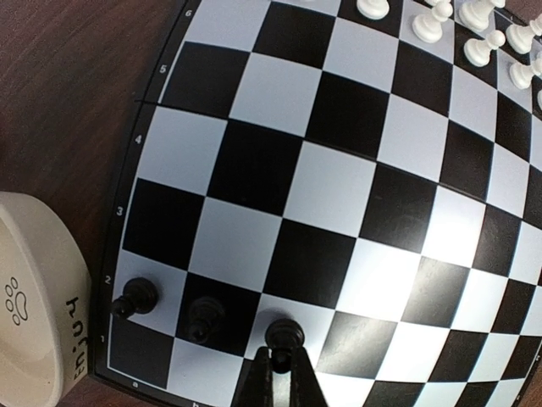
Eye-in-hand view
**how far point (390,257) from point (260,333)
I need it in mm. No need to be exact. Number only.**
64

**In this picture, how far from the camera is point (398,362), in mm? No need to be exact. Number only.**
115

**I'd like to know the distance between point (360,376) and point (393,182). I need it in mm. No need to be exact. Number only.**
89

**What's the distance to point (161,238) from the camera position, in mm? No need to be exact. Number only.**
110

